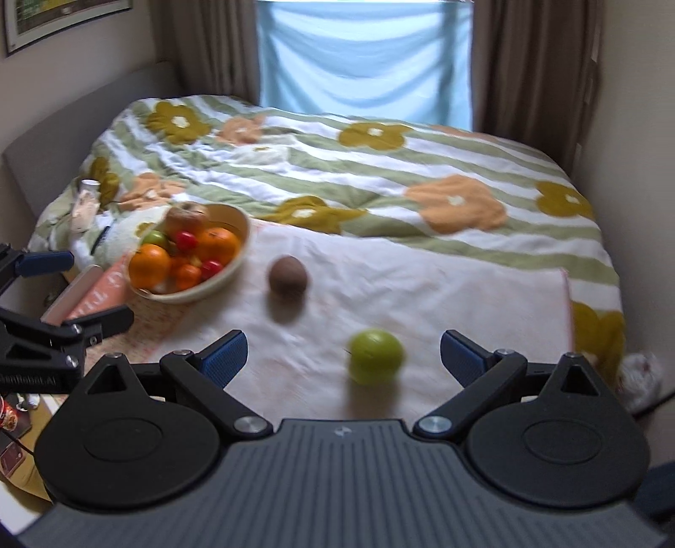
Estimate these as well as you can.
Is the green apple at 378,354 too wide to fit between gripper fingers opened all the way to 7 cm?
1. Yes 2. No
2. No
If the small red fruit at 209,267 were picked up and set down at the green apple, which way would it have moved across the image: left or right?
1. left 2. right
2. right
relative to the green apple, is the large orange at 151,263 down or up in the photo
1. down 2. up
2. up
